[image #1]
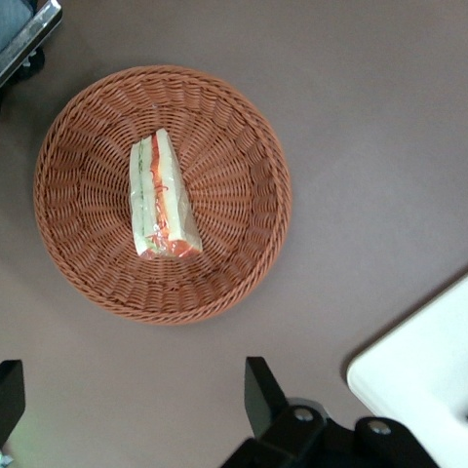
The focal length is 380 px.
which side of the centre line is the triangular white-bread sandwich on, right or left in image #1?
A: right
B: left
B

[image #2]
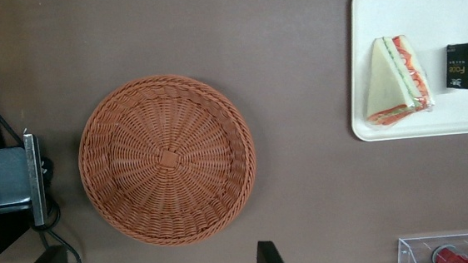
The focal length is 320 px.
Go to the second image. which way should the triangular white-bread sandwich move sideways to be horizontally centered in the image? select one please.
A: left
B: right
A

